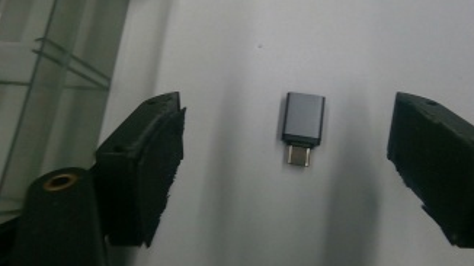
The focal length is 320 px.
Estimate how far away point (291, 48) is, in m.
0.13
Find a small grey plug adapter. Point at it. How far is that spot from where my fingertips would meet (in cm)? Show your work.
Where the fingertips would meet: pixel (285, 114), depth ≈ 11.4 cm
Small grey plug adapter: pixel (303, 127), depth ≈ 11.6 cm
Forward = object depth - fingertip depth = 11.6 - 11.4 = 0.2 cm
Right of the fingertips ≈ 0.7 cm
Down from the fingertips ≈ 0.5 cm
Total distance = √(forward² + right² + down²) = √(0.2² + 0.7² + 0.5²) = 0.9 cm
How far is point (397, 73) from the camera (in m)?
0.13
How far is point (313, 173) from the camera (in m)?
0.12
